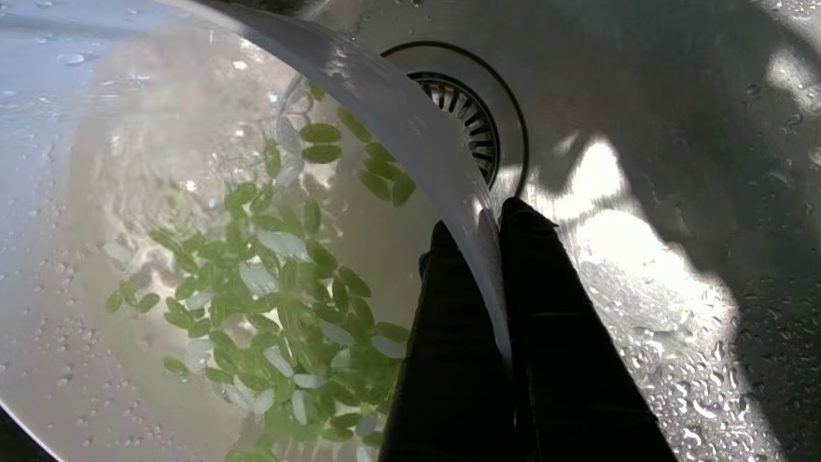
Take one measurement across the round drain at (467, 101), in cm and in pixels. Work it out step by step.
True size ≈ 8.4 cm
Opposite edges: (423, 42), (524, 175)
Apparent size = sqrt((524 - 423)^2 + (175 - 42)^2) = 167 px
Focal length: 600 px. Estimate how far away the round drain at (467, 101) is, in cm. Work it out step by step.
Distance = focal length * true size / apparent size = 600 * 8.4 / 167 = 30.2 cm
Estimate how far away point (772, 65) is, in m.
0.251
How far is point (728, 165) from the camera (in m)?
0.271
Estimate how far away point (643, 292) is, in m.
0.305
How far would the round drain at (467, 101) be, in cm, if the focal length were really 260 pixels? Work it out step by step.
Distance = focal length * true size / apparent size = 260 * 8.4 / 167 = 13.1 cm
